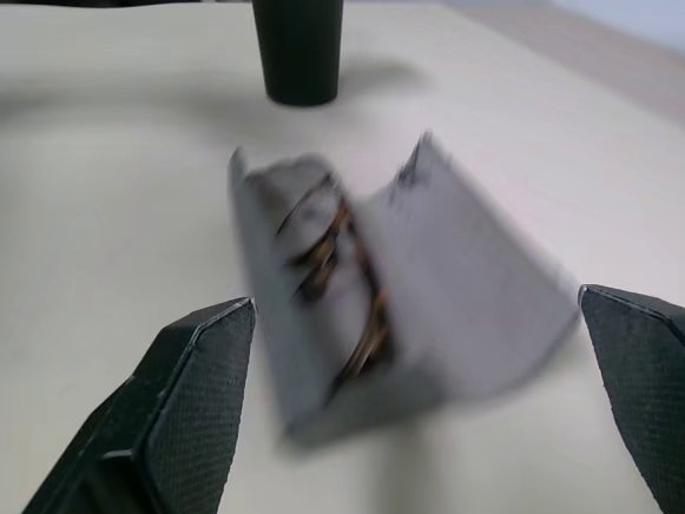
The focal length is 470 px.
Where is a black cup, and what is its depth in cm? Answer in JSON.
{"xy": [297, 30], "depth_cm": 33.3}
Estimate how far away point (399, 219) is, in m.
0.251
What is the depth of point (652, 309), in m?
0.077
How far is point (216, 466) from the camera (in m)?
0.076
